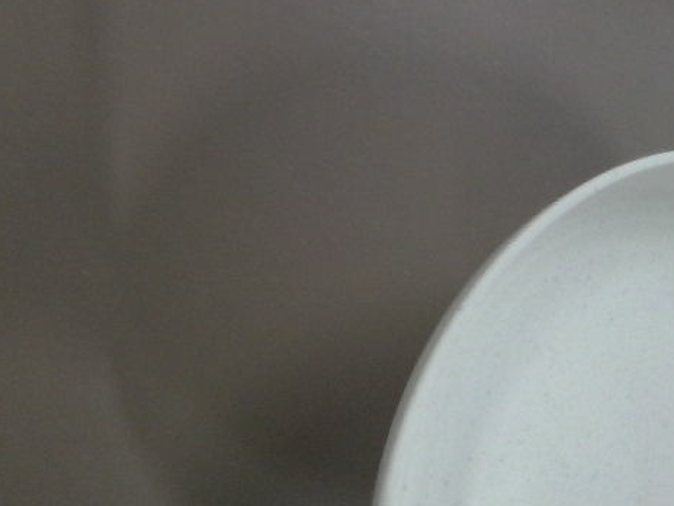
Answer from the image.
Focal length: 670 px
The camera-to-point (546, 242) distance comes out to 183 millimeters.
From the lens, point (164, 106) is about 213 millimeters away.
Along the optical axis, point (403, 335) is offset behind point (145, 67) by 36 millimeters.
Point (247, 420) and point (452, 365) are 82 millimeters apart.
